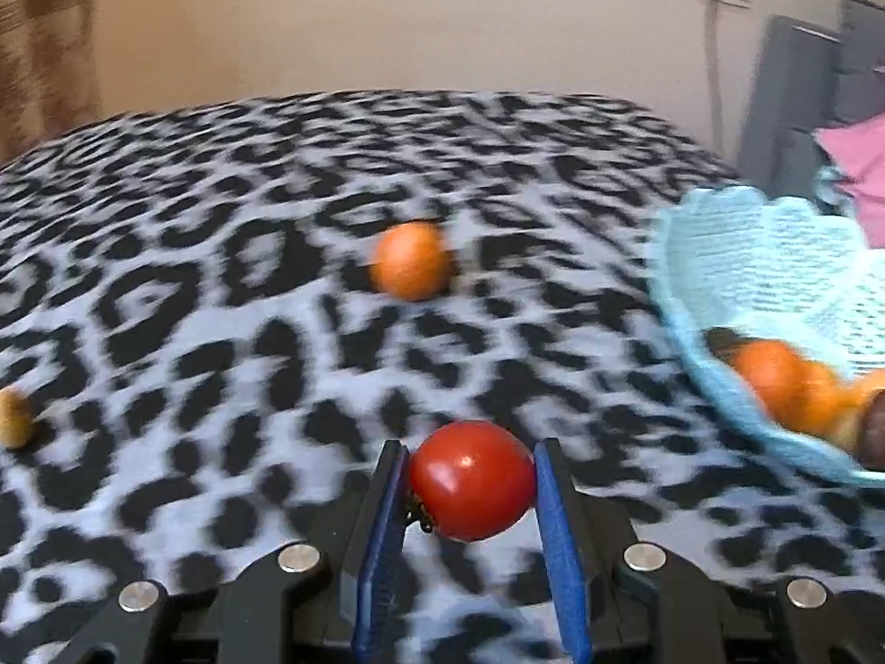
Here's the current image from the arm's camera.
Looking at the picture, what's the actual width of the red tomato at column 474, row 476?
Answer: 26 mm.
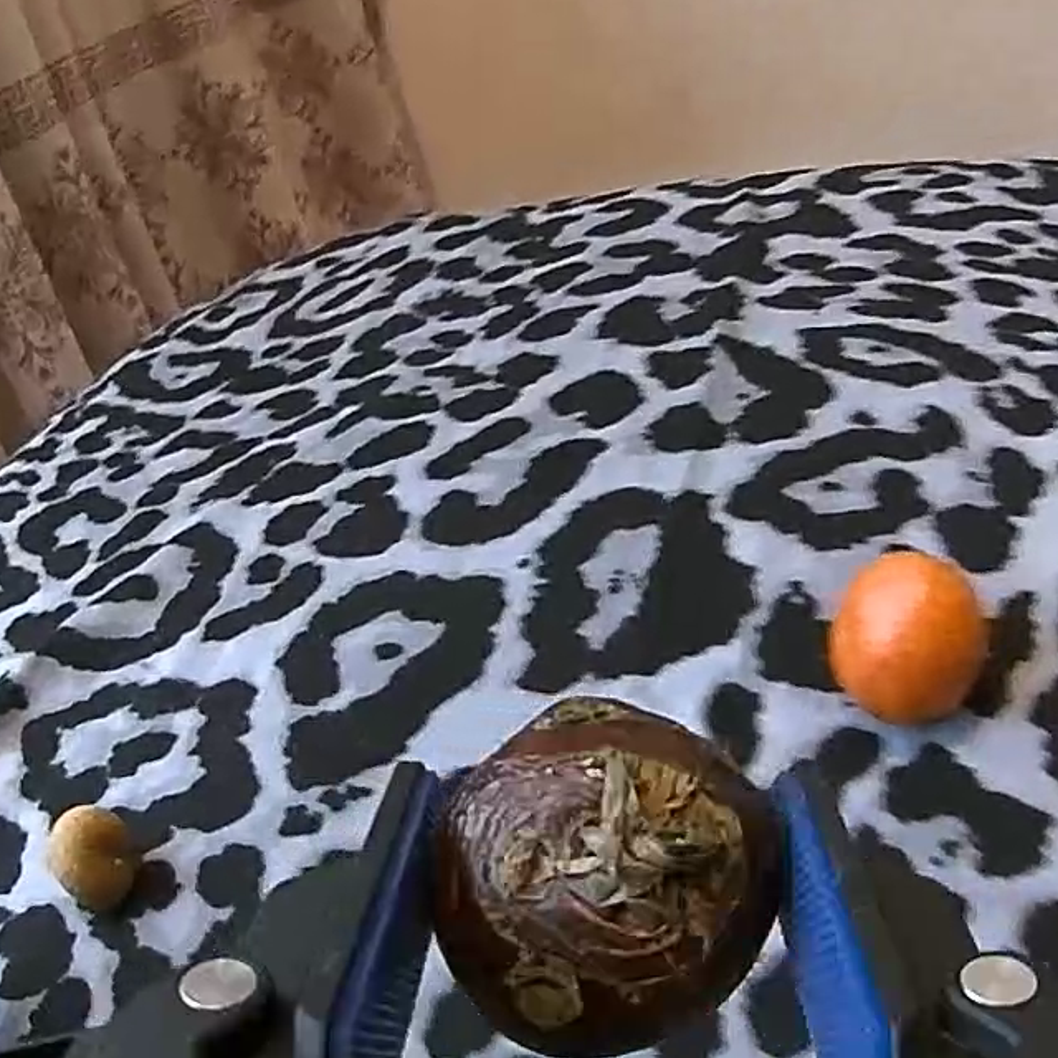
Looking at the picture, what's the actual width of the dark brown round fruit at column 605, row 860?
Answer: 38 mm.
